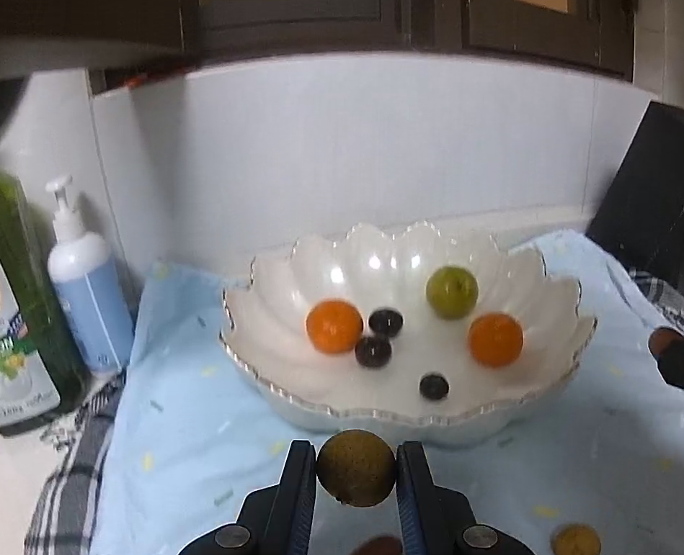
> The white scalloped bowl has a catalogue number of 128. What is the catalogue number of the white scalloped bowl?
The bowl's catalogue number is 128.
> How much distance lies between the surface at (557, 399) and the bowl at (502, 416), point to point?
109 millimeters.
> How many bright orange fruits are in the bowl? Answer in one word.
Two
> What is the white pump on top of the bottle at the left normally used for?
It is used to dispense liquid from the bottle.
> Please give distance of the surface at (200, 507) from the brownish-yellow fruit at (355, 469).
179 millimeters.
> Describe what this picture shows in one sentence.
A black gripper holds a brownish-yellow round object in front of a white scalloped bowl of fruit on a light blue cloth, with bottles to the left.
